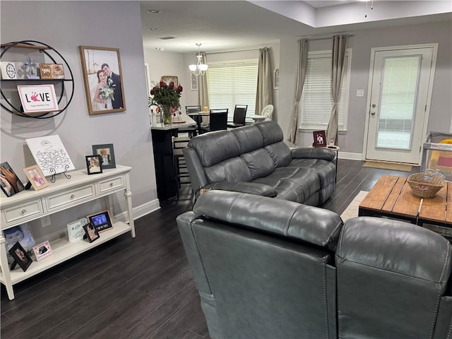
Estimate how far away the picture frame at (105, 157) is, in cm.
298.8
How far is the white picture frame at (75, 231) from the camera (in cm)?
287.5
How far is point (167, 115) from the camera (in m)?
4.141
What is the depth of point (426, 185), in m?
2.715
